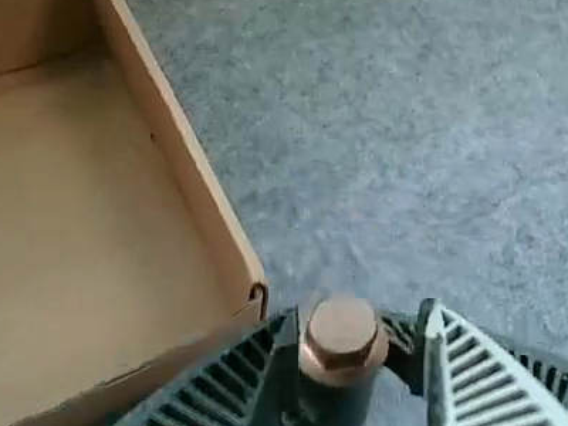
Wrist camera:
the spot at (483, 205) z-depth: 32.1 cm
the spot at (66, 181) depth estimate: 29.4 cm
depth of the spot at (545, 41): 37.2 cm
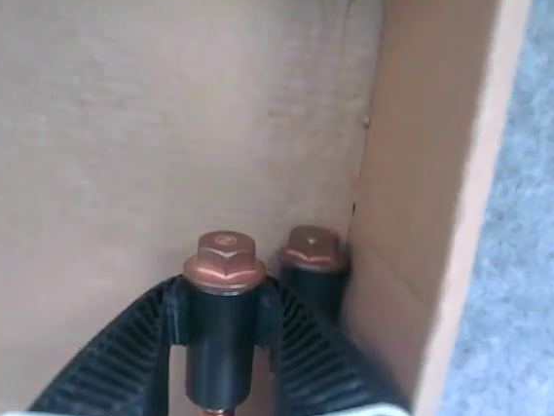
the spot at (502, 156) z-depth: 14.0 cm
the spot at (16, 45) depth estimate: 13.7 cm
depth of the spot at (16, 260): 14.6 cm
